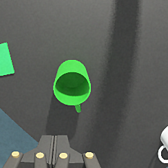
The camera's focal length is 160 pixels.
**What's the depth of the mug seen at (x=72, y=84) in this frame?
(A) 19.3 cm
(B) 40.2 cm**
(B)

**Estimate the true distance between pixel (x=126, y=89) and the mug seen at (x=72, y=84).
(A) 14.2 cm
(B) 25.1 cm**
(A)

**Pixel (x=94, y=114) is how far from the camera?
(A) 71.5 cm
(B) 44.1 cm**
(B)

**distance camera pixel (x=126, y=89)
(A) 9.7 cm
(B) 20.2 cm
(C) 4.6 cm
(D) 42.2 cm**
(D)

**Tell me which of pixel (x=112, y=164) and pixel (x=26, y=103) is more distant from the lens.
(A) pixel (x=112, y=164)
(B) pixel (x=26, y=103)**
(A)

**Let me check the distance from pixel (x=26, y=103) to pixel (x=6, y=76).
(A) 6.4 cm
(B) 4.5 cm
(C) 12.7 cm
(D) 9.0 cm**
(D)

